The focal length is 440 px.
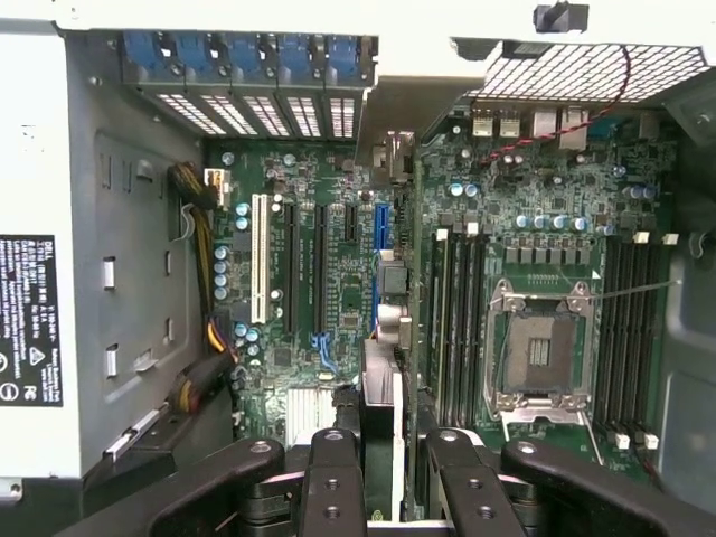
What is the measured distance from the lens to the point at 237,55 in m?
0.176

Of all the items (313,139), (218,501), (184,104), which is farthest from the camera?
(313,139)

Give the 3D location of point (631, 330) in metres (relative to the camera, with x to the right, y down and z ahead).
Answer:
(0.195, 0.040, 0.310)

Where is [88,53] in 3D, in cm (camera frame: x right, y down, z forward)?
(-10.2, -8.4, 16.5)

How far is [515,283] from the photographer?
30.9 centimetres

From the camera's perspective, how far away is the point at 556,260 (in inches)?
11.92

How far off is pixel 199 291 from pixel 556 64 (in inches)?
9.73

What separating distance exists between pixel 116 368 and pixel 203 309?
10.8cm

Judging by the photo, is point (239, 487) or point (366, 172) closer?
point (239, 487)

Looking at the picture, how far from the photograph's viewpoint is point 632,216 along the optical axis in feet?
0.995

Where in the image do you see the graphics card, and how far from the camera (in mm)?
(380,421), 124 mm

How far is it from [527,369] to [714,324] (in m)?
0.117

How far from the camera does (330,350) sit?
0.310 meters

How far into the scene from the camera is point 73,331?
162 millimetres

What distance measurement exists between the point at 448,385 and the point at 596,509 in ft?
0.755

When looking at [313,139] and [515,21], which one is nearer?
[515,21]

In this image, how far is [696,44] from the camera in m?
0.153

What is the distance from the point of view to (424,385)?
31.3 centimetres
